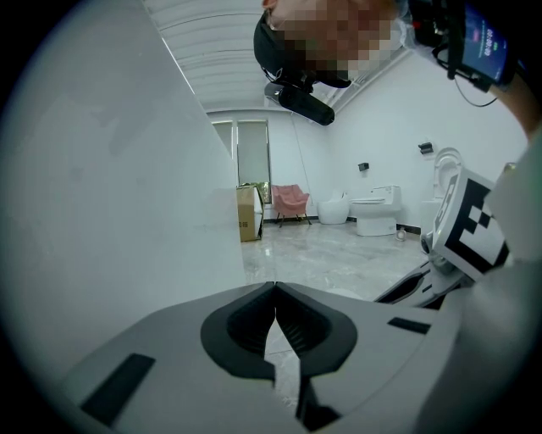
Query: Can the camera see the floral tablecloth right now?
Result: No.
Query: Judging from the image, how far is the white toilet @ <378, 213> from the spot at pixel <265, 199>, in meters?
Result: Taking depth into account, the white toilet @ <378, 213> and the spot at pixel <265, 199> are 2.3 metres apart.
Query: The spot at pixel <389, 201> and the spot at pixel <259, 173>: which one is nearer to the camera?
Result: Out of the spot at pixel <389, 201> and the spot at pixel <259, 173>, closest to the camera is the spot at pixel <389, 201>.
